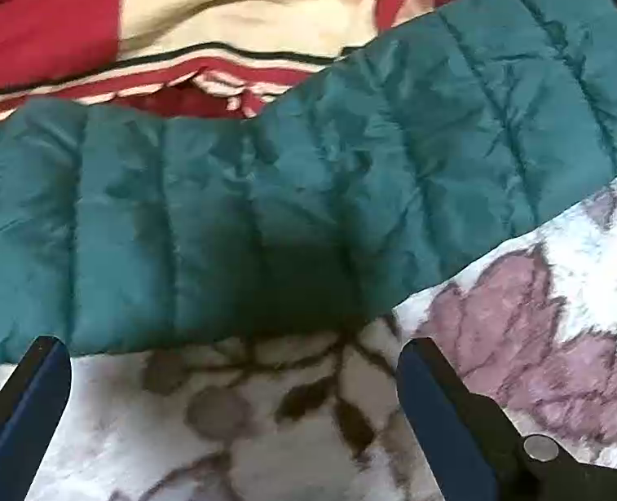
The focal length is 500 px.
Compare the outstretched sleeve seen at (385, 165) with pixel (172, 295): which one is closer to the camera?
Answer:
pixel (172, 295)
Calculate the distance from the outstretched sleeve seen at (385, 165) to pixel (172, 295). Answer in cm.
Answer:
12.4 cm
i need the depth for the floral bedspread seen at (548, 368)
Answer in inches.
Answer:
8.1 in
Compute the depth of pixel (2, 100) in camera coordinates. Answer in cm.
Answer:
29.1 cm
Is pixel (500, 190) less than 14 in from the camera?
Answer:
yes
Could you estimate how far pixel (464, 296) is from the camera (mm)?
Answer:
244 mm
